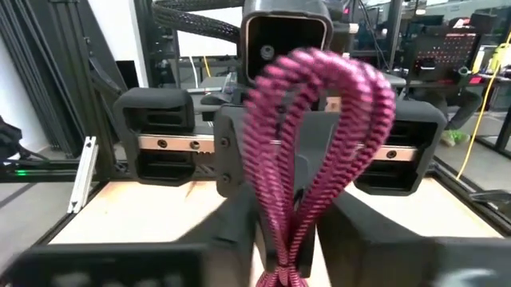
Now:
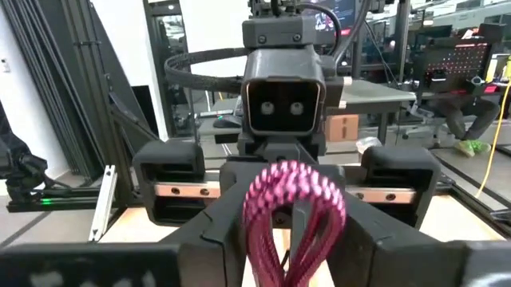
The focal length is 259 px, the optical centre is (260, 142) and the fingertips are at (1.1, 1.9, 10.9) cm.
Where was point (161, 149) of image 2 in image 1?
[145, 93]
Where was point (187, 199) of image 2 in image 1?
[174, 155]
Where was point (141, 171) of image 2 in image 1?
[124, 117]
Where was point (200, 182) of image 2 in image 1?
[189, 135]
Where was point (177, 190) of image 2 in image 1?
[164, 143]
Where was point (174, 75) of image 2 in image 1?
[161, 13]
